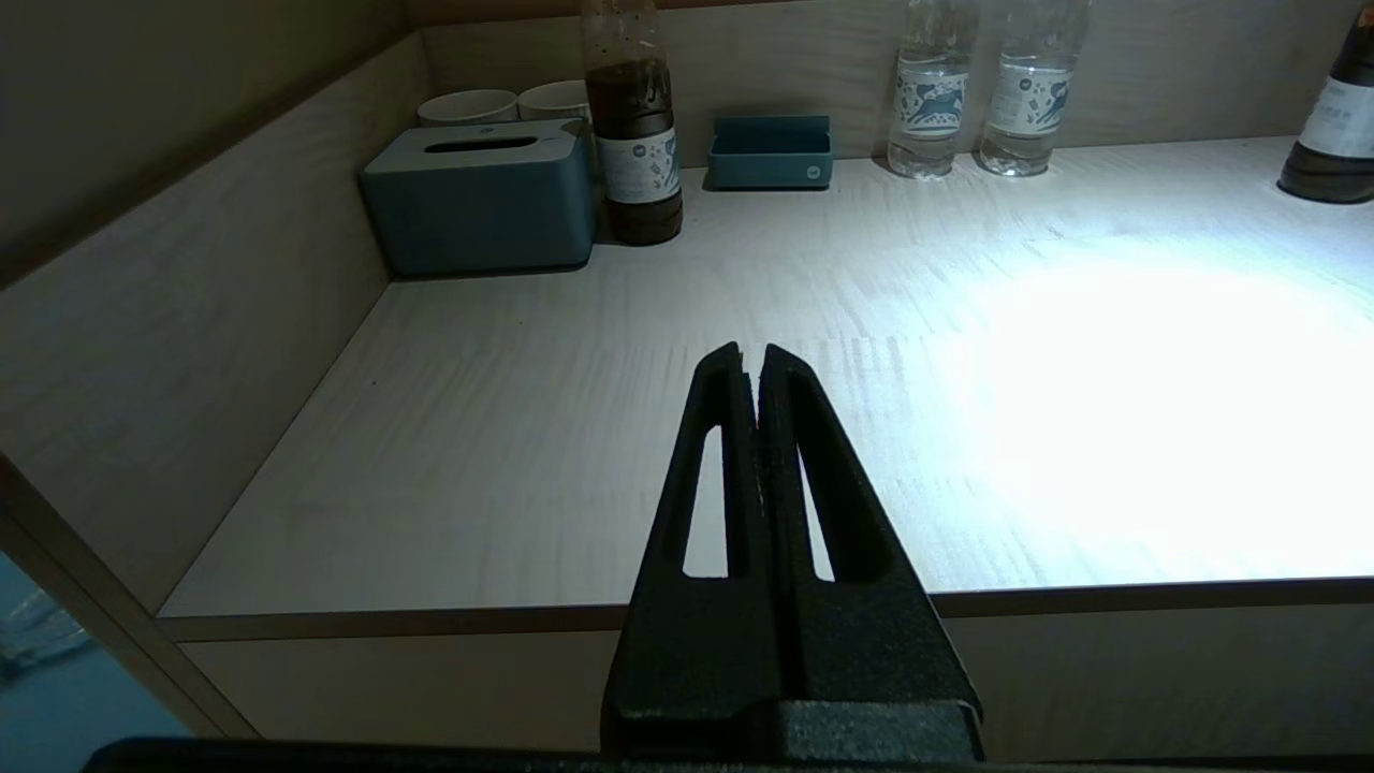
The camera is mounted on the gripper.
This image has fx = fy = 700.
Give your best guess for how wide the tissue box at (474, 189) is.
Probably around 6.6 in.
